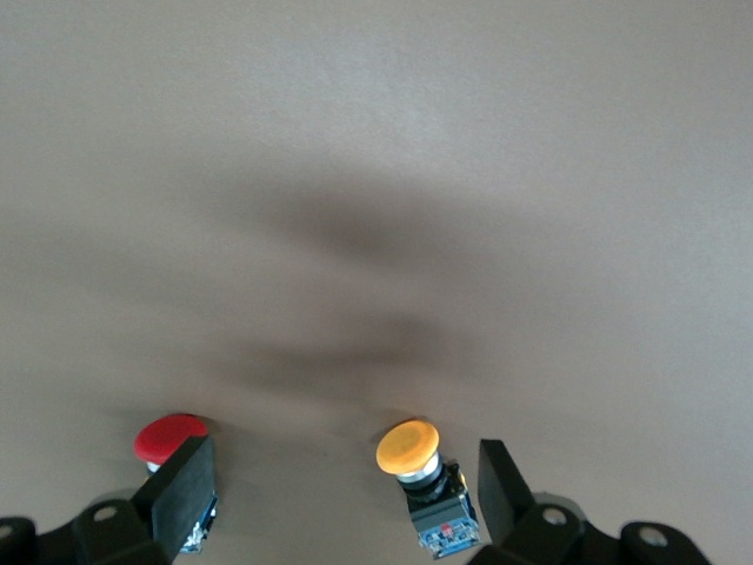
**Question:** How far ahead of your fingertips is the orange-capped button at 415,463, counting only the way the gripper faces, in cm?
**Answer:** 8.3 cm

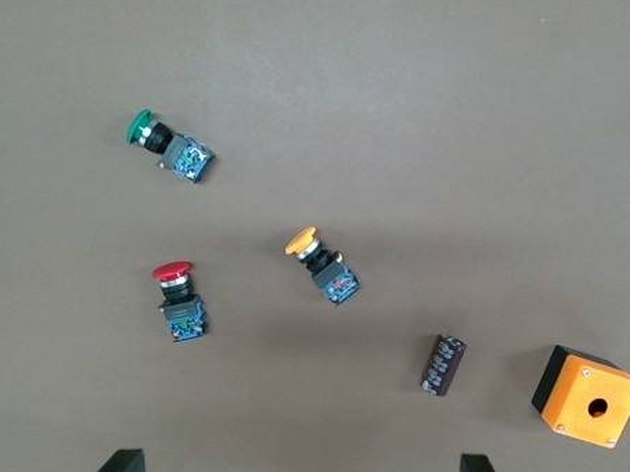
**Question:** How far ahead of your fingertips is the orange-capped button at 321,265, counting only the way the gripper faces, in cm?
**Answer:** 38.7 cm

